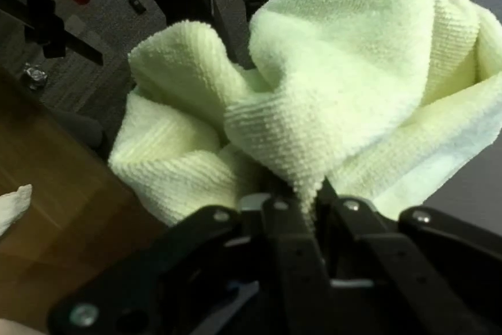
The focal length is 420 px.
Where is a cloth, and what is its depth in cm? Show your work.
Position in the image: (373, 98)
Opposite edges: (136, 192), (496, 19)
Span in pixels = √((496 − 136)² + (192 − 19)²) = 399 px
Physical span ≈ 14.6 cm
Depth = focal length × physical span ÷ span in pixels = 420 × 14.6 ÷ 399 = 15.4 cm
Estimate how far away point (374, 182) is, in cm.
14.7
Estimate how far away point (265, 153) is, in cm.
14.0
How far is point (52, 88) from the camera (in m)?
1.445
